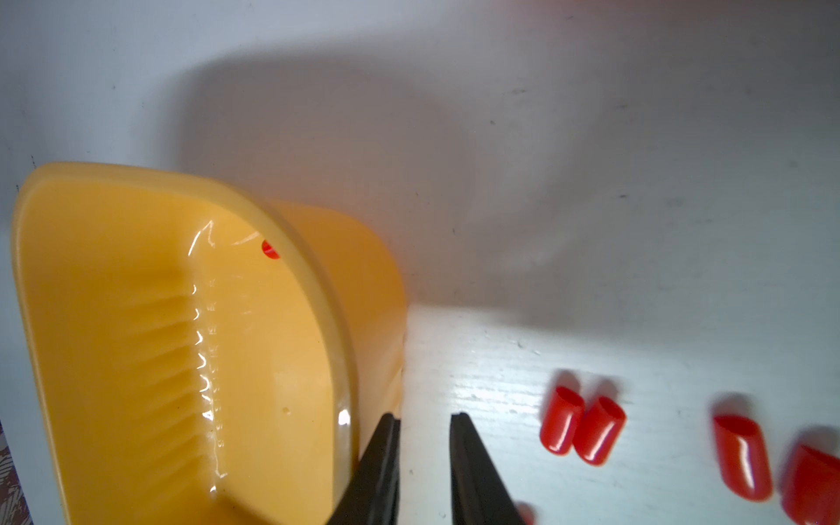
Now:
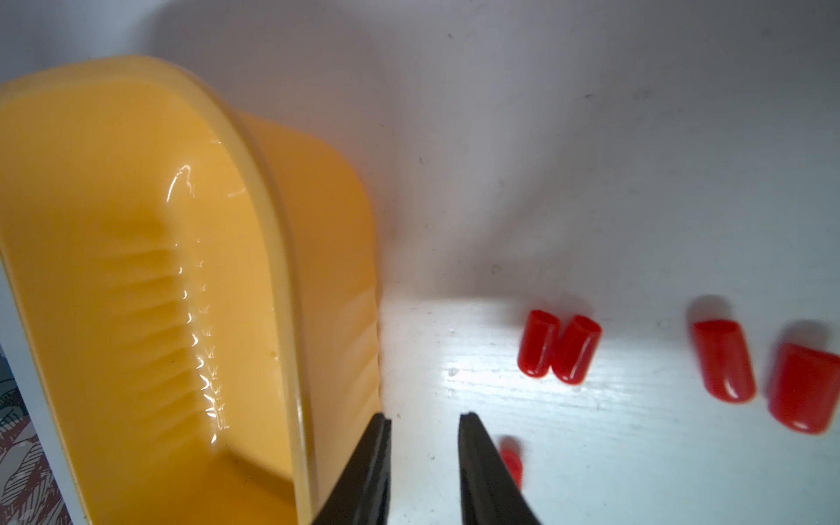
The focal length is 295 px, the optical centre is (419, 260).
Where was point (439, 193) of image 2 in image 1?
[470, 264]
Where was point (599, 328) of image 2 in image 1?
[622, 414]
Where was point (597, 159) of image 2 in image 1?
[629, 254]
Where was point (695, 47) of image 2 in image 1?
[728, 166]
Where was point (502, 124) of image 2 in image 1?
[538, 209]
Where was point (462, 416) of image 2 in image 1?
on the gripper
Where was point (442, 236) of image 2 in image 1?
[471, 304]
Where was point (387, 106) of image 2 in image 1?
[424, 177]
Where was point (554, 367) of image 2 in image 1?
[576, 447]
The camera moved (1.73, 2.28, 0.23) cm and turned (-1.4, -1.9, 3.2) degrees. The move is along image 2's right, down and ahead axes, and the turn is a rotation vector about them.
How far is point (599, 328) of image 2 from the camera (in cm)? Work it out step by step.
Match in image 1: (622, 414)
Lens distortion: small, but non-square pixels can throw off triangulation
Depth ≈ 10.5 cm
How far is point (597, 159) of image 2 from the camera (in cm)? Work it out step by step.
Match in image 1: (629, 254)
Lens distortion: small
Corrected for the turn = (629, 254) rotated by (1.4, 1.9, -3.2) degrees = (643, 234)
Parallax in y = 234 − 159 = 75 px
Pixels from centre = 234 − 260 = -26 px
Depth = (focal length × move down − pixels from centre × move ahead) ÷ parallax = (295 × 2.28 − (-26) × 0.23) ÷ 75 = (672.6 − (-5.98)) ÷ 75 = 678.58 ÷ 75 = 9.0 cm
